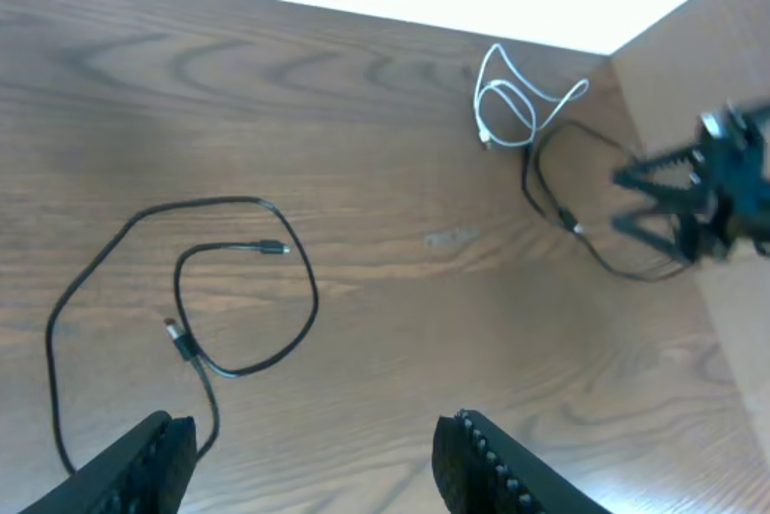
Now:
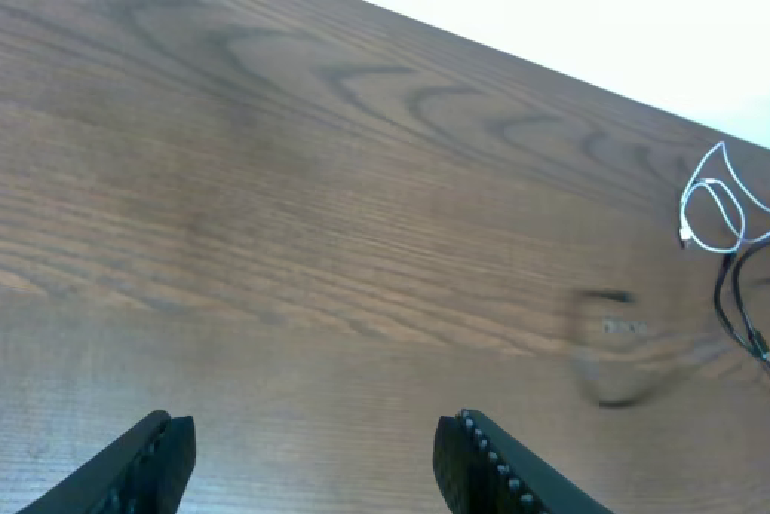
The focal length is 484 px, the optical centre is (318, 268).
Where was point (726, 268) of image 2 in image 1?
[526, 158]
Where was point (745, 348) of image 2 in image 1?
[558, 226]
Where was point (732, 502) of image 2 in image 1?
[574, 363]
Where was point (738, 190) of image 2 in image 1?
[522, 86]
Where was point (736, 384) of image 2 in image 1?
[557, 259]
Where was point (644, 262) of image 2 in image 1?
[452, 171]
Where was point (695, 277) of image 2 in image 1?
[501, 173]
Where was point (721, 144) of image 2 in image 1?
[497, 46]
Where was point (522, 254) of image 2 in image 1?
[331, 193]
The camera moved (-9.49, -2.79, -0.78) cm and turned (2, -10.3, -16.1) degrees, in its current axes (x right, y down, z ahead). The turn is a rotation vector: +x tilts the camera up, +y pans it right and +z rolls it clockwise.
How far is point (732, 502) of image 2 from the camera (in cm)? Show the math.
In image 1: (574, 363)
Lens distortion: small
Corrected for the turn = (574, 363) rotated by (-2, 10.3, 16.1) degrees = (655, 482)
Shift in x = 655 − 732 = -77 px
Pixels from centre = 655 − 318 = 337 px
Depth = (focal length × move right − pixels from centre × move ahead) / shift = (484 × (-9.49) − 337 × (-0.78)) / (-77) = (-4593.16 − (-262.86)) / (-77) = -4330.3 / (-77) = 56.2 cm
